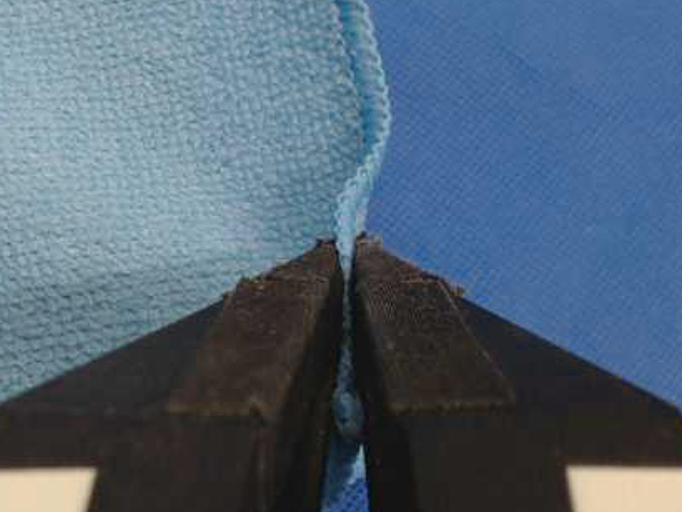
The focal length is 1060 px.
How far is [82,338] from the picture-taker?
6.61 inches

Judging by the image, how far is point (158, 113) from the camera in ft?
0.573

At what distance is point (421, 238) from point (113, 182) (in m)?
0.051

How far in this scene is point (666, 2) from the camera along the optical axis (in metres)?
0.190

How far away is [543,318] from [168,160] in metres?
0.067

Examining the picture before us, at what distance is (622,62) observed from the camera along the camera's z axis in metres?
0.187

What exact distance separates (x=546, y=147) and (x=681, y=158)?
0.082ft

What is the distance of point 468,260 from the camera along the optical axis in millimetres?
176

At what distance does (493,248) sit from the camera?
0.176m

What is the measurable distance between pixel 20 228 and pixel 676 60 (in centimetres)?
11.7

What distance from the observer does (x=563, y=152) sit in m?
0.181

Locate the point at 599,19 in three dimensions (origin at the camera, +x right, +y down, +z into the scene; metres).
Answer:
(0.046, -0.042, 0.187)

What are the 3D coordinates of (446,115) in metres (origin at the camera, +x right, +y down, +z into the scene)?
(0.018, -0.024, 0.178)

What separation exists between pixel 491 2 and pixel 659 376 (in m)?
0.070

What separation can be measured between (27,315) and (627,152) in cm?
10.4

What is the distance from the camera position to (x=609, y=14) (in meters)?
0.188

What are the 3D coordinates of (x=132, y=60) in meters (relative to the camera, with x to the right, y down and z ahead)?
(-0.035, -0.033, 0.176)

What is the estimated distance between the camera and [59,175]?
0.170 metres
